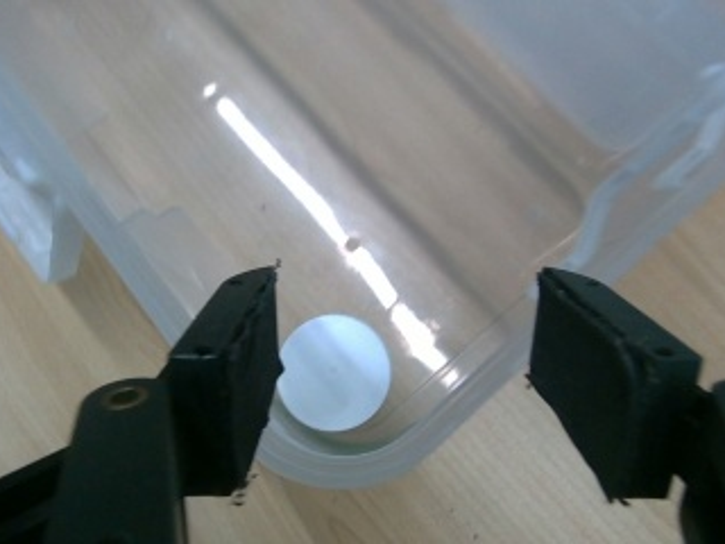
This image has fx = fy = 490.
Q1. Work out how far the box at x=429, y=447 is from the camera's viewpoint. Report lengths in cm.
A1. 12.5cm

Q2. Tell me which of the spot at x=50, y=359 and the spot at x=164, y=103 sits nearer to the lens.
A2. the spot at x=50, y=359

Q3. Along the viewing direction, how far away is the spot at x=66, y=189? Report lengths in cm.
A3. 14.3cm

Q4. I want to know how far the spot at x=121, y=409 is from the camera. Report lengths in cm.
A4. 6.5cm

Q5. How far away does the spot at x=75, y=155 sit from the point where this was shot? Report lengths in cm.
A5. 25.3cm

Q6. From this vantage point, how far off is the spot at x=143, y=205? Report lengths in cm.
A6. 24.6cm

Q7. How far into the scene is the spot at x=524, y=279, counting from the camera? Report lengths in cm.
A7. 23.8cm

